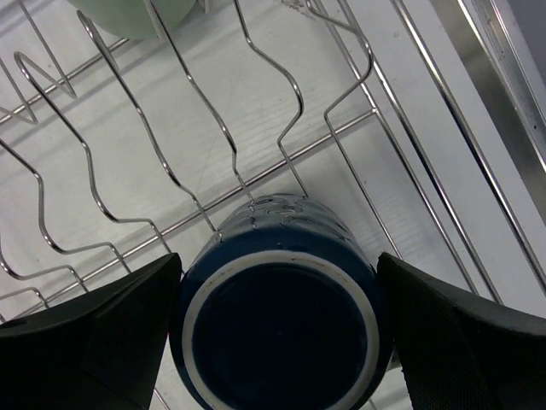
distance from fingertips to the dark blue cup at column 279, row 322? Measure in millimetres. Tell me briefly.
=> Close to 42 millimeters.
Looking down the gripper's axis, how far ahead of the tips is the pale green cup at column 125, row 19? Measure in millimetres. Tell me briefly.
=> Something like 101 millimeters.
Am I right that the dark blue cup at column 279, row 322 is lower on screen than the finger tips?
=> Yes.
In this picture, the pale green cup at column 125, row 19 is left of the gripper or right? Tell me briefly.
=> left
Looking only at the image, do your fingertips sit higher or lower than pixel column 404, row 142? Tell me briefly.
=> The fingertips are lower in the image.
